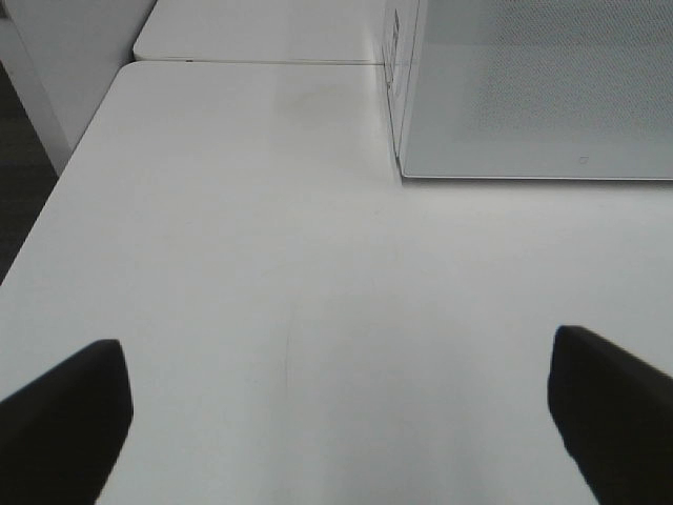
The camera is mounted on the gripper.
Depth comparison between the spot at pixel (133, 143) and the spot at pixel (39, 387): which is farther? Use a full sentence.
Of the pair the spot at pixel (133, 143) and the spot at pixel (39, 387), the one farther out is the spot at pixel (133, 143).
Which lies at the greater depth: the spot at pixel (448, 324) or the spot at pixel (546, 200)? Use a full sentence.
Of the spot at pixel (448, 324) and the spot at pixel (546, 200), the more remote from the camera is the spot at pixel (546, 200).
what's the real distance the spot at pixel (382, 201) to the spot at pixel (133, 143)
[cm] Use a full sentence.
The spot at pixel (133, 143) lies at a distance from the spot at pixel (382, 201) of about 29 cm.
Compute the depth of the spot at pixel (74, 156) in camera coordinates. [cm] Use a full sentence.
Judging by eye, the spot at pixel (74, 156) is 57 cm from the camera.
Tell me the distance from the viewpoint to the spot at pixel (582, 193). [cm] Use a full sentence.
The range from the camera to the spot at pixel (582, 193) is 54 cm.
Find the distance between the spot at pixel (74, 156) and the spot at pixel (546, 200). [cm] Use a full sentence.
The 3D distance between the spot at pixel (74, 156) and the spot at pixel (546, 200) comes to 50 cm.
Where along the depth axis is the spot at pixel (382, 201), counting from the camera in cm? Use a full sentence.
Measured from the camera, the spot at pixel (382, 201) is 53 cm away.
